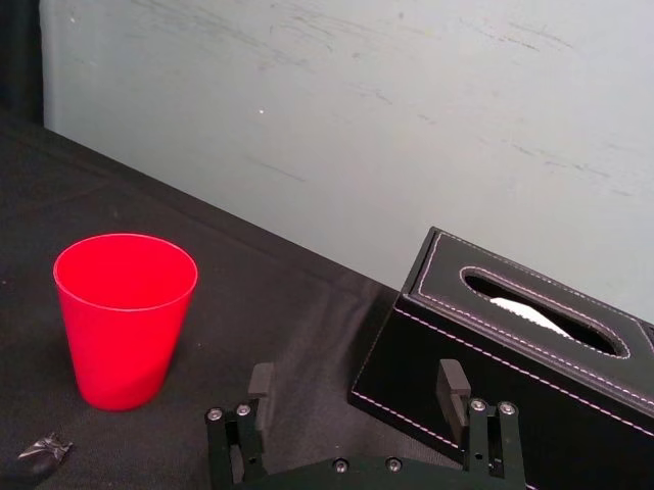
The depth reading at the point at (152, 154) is 79.7cm.
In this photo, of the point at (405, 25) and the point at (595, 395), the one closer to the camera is the point at (595, 395).
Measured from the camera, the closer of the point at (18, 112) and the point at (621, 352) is the point at (621, 352).
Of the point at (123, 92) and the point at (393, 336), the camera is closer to the point at (393, 336).
